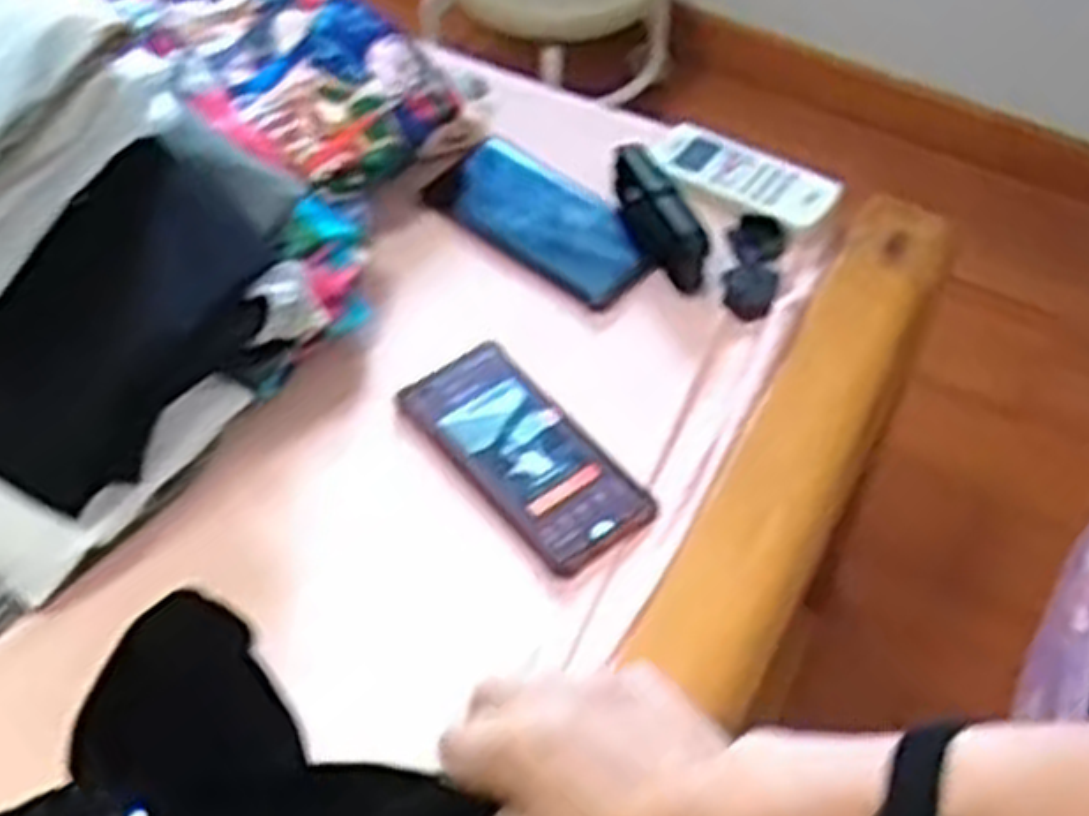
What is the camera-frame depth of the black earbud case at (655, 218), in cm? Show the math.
Edges: (615, 153), (702, 286)
Real size across the line of sight ≈ 10.6 cm
Size in pixels = sqrt((702 - 615)^2 + (286 - 153)^2) = 159 px
Focal length ≈ 1410 px
Distance from the camera = focal length * real size / size in pixels = 1410 * 10.6 / 159 = 94.0 cm
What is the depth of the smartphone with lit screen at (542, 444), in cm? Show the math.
Edges: (445, 364), (615, 544)
Real size across the line of sight ≈ 14.7 cm
Size in pixels = sqrt((615 - 445)^2 + (544 - 364)^2) = 248 px
Distance from the camera = focal length * real size / size in pixels = 1410 * 14.7 / 248 = 83.6 cm
